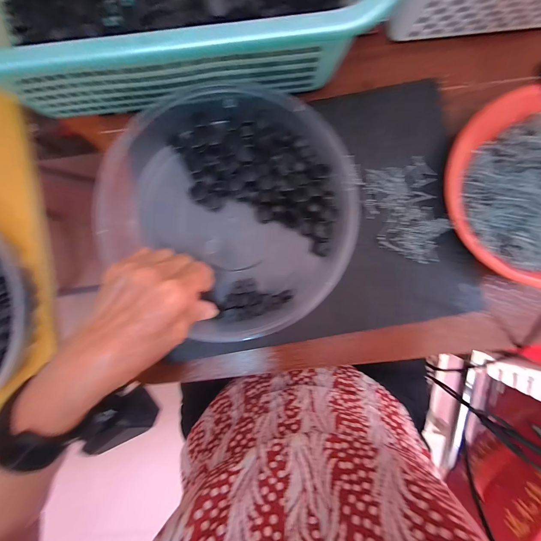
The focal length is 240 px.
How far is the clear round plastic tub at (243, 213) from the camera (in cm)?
23.7
